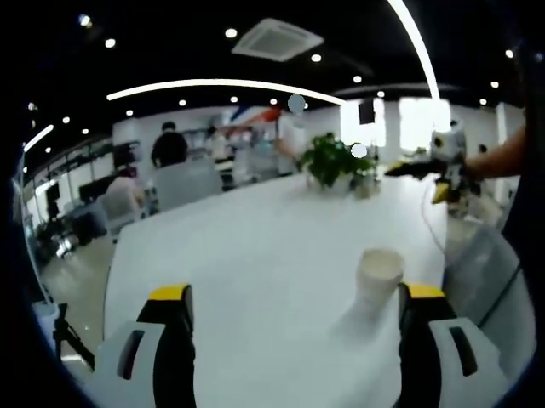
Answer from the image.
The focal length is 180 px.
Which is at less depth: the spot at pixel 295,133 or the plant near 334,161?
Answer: the plant near 334,161
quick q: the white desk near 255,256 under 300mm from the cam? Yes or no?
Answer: no
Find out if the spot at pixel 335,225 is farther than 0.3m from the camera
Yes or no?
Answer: yes
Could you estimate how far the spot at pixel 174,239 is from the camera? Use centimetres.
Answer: 56.4cm
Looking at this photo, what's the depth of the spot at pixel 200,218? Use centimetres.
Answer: 75.1cm
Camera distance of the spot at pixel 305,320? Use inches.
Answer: 10.5in
